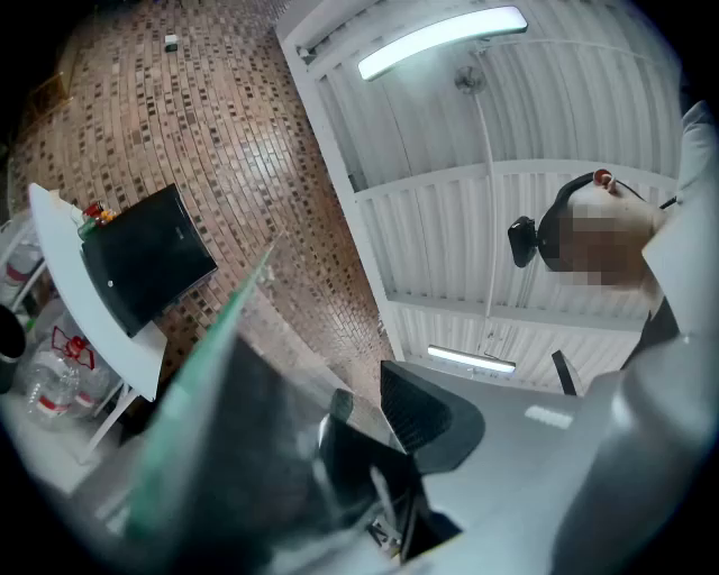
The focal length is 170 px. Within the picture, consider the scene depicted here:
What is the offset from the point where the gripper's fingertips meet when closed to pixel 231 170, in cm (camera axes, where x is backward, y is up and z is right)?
(-70.5, 78.2, -84.9)

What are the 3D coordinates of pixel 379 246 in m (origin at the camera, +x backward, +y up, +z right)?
(-2.198, 0.476, 0.225)

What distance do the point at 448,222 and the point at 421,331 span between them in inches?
74.44

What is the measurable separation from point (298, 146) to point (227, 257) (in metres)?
1.050

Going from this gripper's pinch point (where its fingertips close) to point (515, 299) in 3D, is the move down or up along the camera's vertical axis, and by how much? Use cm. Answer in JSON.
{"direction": "down", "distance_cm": 13.4}

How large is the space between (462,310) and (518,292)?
0.669 metres

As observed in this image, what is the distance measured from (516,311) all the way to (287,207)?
2.484 metres

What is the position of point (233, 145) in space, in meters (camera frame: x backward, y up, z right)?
(-0.771, 0.911, -0.854)

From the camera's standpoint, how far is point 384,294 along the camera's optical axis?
234.5 cm

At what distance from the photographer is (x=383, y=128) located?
1268mm

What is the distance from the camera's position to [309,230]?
4.420ft

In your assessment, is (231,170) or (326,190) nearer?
(231,170)

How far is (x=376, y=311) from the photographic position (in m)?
2.232

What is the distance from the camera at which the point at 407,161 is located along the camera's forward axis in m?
1.370

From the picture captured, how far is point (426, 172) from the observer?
1.344 meters

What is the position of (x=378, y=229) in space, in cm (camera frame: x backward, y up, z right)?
(-205.0, 65.9, 19.8)

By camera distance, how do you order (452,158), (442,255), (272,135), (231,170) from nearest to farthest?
(231,170) → (272,135) → (452,158) → (442,255)

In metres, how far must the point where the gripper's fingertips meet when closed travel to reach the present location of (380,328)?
2.321

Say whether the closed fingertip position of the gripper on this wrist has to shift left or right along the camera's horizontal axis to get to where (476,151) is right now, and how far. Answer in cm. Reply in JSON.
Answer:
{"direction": "right", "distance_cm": 91.8}

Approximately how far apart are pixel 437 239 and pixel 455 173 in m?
0.718

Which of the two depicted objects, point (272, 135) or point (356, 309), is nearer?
point (272, 135)

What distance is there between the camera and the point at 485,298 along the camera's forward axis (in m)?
1.731

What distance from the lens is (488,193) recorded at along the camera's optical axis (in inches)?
45.67

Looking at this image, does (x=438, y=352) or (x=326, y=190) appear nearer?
(x=326, y=190)

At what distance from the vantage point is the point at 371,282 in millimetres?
2074

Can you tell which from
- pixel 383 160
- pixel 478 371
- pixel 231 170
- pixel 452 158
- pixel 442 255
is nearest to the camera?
pixel 231 170

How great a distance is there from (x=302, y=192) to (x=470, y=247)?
164.5 centimetres
